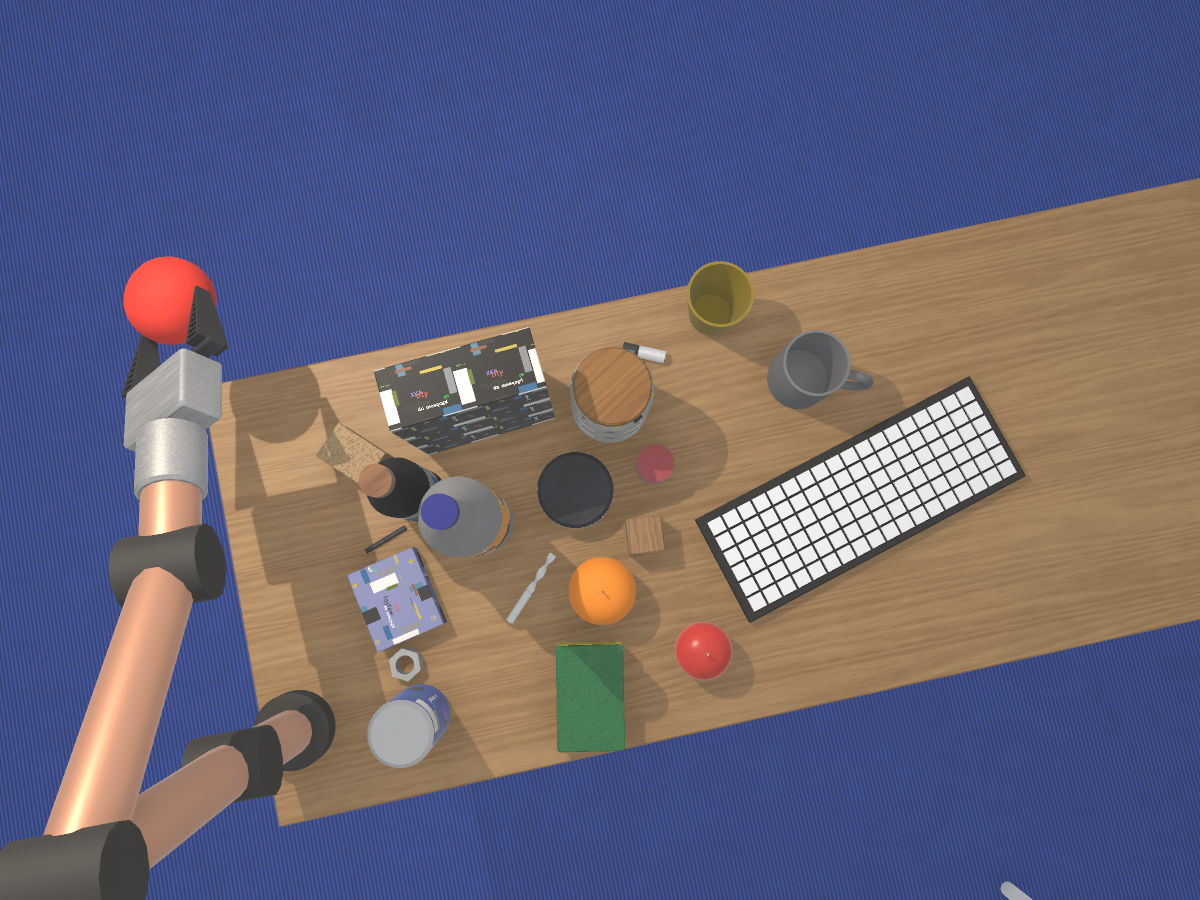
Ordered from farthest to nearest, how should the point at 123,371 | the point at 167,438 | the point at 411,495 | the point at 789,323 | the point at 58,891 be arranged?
the point at 123,371 > the point at 789,323 > the point at 411,495 > the point at 167,438 > the point at 58,891

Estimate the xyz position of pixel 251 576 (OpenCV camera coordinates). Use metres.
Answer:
(-0.394, 0.143, 1.075)

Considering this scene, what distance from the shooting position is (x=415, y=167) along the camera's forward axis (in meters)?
2.08

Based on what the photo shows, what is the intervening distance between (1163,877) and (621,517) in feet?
5.31

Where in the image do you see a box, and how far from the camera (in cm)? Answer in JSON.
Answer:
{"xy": [350, 452], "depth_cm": 104.6}

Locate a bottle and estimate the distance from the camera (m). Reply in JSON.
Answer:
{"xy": [464, 518], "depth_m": 0.833}

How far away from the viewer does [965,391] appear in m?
1.09

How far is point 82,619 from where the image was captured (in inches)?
77.61

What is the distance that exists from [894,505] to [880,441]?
7.4 cm

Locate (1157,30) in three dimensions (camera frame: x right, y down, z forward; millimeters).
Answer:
(1250, -940, 2134)

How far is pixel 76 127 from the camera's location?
6.833 feet

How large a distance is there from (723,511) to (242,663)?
1304mm

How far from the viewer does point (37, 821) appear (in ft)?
6.33

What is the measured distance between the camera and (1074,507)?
1.09 metres

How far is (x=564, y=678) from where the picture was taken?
40.50 inches

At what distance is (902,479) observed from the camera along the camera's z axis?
1078mm

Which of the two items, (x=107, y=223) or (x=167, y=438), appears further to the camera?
(x=107, y=223)

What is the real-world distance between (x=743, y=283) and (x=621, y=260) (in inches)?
41.46

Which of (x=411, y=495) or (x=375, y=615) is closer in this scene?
(x=411, y=495)
